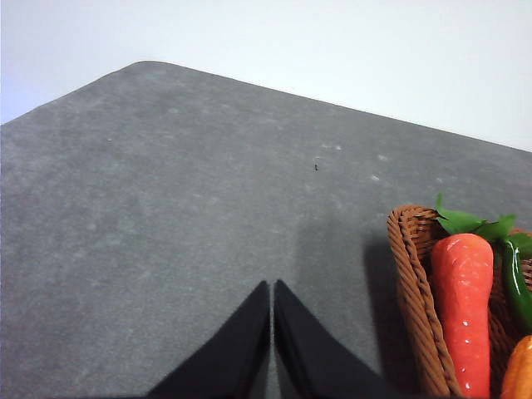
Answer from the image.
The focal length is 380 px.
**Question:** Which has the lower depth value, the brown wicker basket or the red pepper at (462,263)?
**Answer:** red pepper

